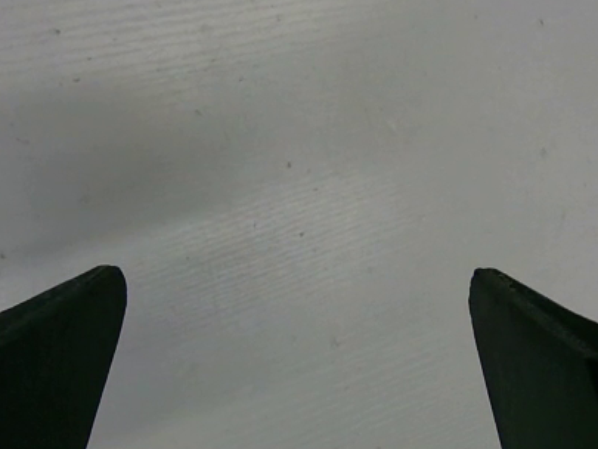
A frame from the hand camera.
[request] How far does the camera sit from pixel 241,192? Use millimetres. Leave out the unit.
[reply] 239
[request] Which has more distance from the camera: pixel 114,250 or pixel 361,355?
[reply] pixel 361,355
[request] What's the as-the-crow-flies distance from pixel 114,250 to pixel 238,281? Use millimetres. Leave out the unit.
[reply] 52
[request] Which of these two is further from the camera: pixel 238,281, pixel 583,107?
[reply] pixel 583,107
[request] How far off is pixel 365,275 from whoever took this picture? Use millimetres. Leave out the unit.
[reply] 268
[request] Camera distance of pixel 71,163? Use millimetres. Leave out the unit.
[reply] 214
